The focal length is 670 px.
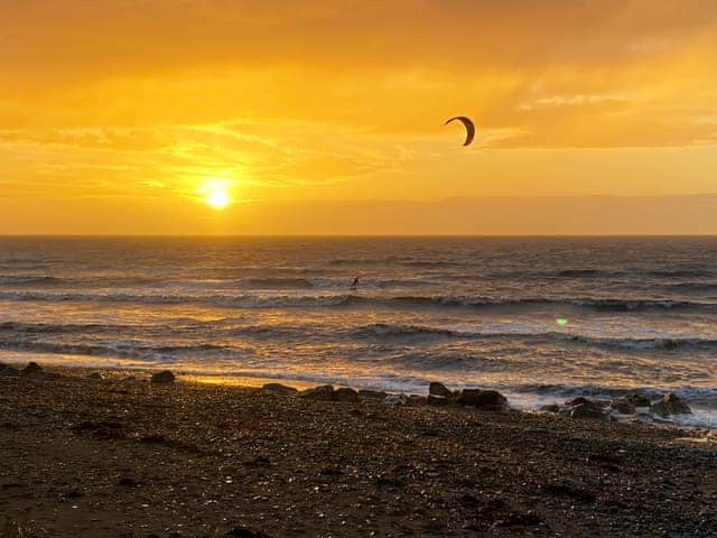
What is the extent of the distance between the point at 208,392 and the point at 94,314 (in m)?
24.3

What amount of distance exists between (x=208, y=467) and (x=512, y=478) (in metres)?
4.17

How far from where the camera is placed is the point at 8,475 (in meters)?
8.19

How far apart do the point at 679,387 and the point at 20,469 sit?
57.0 ft

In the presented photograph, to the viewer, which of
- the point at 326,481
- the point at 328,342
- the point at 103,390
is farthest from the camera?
the point at 328,342

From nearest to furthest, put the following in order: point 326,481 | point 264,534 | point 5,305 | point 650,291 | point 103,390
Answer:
point 264,534 < point 326,481 < point 103,390 < point 5,305 < point 650,291

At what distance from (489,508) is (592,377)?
14481mm

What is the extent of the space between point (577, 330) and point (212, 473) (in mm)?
26230

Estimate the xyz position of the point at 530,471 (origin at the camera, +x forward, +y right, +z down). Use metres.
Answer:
(9.69, 2.50, 2.94)

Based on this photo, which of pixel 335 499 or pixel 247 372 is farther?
pixel 247 372

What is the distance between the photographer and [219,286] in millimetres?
57781

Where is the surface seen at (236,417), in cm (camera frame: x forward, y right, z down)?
(1253, -228, 279)

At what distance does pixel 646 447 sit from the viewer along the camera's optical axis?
12.0m

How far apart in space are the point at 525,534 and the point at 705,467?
5070 millimetres

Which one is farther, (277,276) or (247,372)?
(277,276)

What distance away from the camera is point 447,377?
2139 centimetres

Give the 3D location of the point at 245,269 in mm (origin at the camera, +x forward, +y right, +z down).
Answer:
(79688, -13442, 67)

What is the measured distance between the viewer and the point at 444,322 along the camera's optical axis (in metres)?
35.7

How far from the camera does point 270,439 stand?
426 inches

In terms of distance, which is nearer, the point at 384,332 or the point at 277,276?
the point at 384,332

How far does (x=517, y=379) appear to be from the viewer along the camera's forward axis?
814 inches

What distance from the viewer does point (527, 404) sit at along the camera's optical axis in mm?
17344

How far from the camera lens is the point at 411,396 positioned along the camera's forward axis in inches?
683
